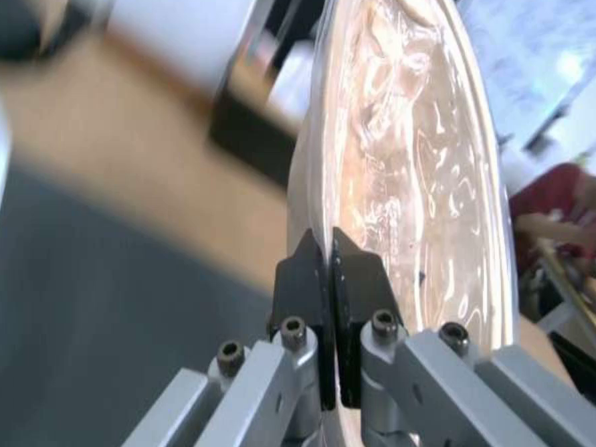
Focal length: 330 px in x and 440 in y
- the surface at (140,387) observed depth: 0.24 metres
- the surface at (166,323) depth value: 0.27 metres
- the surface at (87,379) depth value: 0.22 metres
